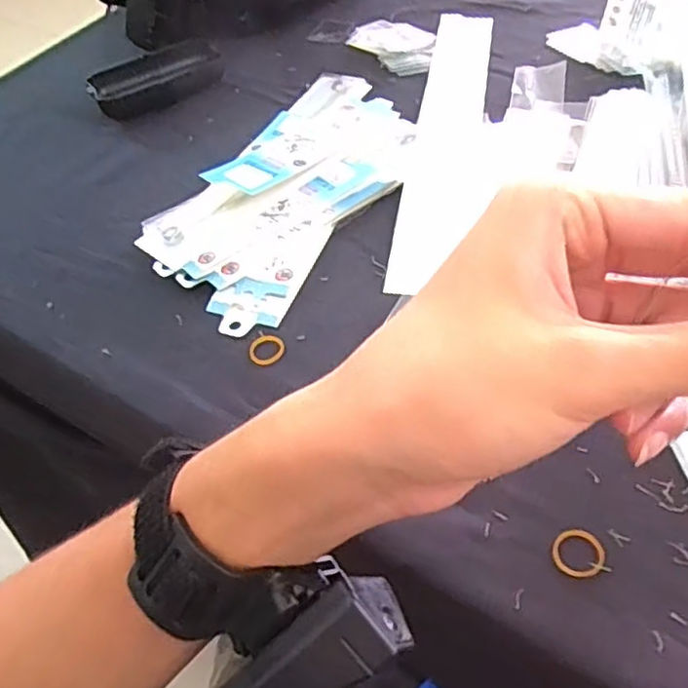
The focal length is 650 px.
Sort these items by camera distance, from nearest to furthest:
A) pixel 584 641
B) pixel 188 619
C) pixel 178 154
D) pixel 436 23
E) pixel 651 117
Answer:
1. pixel 188 619
2. pixel 584 641
3. pixel 651 117
4. pixel 178 154
5. pixel 436 23

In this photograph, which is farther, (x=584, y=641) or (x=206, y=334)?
(x=206, y=334)

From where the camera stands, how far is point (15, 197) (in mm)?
499

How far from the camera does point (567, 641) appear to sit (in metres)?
0.26

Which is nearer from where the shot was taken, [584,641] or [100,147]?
[584,641]

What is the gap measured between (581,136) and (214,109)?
29.4cm

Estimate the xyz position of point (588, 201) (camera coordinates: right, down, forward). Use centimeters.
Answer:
(6.9, -4.1, 18.6)

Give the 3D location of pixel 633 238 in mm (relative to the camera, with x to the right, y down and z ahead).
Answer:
(83, -30, 188)

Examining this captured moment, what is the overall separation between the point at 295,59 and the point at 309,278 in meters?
0.29

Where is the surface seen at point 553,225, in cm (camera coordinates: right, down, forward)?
(5.9, -3.3, 18.5)

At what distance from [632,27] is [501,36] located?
109 millimetres

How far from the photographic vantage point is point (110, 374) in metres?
0.37

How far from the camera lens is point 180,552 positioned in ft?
0.71

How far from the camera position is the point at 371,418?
17.6cm

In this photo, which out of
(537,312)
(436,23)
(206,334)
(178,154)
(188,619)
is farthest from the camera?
(436,23)

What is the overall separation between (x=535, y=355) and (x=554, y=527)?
0.513ft

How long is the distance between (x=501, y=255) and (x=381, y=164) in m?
0.29

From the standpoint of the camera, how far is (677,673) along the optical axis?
0.25m

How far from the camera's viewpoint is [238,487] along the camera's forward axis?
20.6 centimetres

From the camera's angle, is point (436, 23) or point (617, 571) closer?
point (617, 571)

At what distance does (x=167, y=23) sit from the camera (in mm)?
613

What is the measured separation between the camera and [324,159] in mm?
463

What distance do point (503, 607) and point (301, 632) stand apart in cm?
9.5
